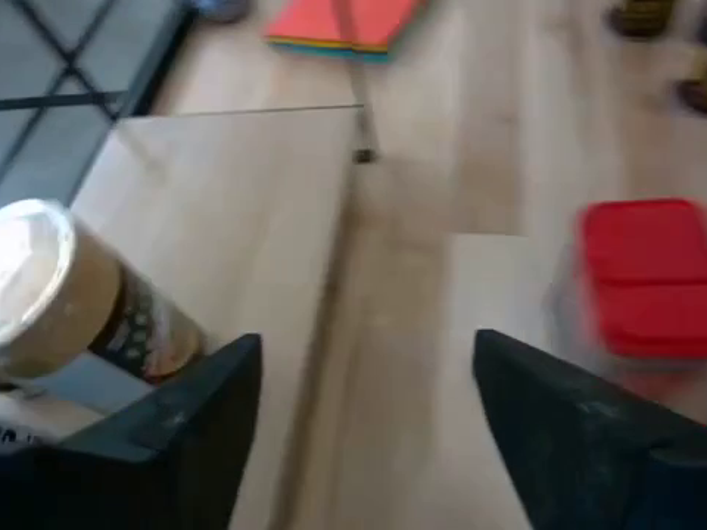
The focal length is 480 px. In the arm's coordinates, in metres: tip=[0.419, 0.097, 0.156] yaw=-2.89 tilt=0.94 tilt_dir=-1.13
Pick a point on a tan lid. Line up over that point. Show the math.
Tan lid: at (0, 321)
Spot straight below the gripper: (423, 471)
Gap right in the picture ≈ -0.113 m
Gap up in the picture ≈ 0.022 m
Picture right, in the arm's axes = (cos(yaw), sin(yaw)) = (cos(-2.89), sin(-2.89)) = (-0.969, -0.249)
Picture up, in the arm's axes = (-sin(yaw), cos(yaw)) = (0.249, -0.969)
Move = gap right · picture right + gap up · picture up = -0.113 · (-0.969, -0.249) + 0.022 · (0.249, -0.969) = (0.115, 0.007) m
New position = tip + move = (0.419, 0.097) + (0.115, 0.007) = (0.534, 0.104) m
Length of the move = √(0.115² + 0.007²) = 0.115 m
Lined up before the move (within 0.02 m)? 0.115 ≥ 0.02, so no
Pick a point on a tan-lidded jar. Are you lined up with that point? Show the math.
Tan-lidded jar: at (37, 302)
Spot straight below the gripper: (423, 471)
Gap right in the picture ≈ -0.103 m
Gap up in the picture ≈ 0.029 m
Picture right, in the arm's axes = (cos(yaw), sin(yaw)) = (cos(-2.89), sin(-2.89)) = (-0.969, -0.249)
Picture up, in the arm's axes = (-sin(yaw), cos(yaw)) = (0.249, -0.969)
Move = gap right · picture right + gap up · picture up = -0.103 · (-0.969, -0.249) + 0.029 · (0.249, -0.969) = (0.107, -0.002) m
New position = tip + move = (0.419, 0.097) + (0.107, -0.002) = (0.526, 0.095) m
Length of the move = √(0.107² + (-0.002)²) = 0.107 m
Lined up (within 0.02 m)? 0.107 ≥ 0.02, so no
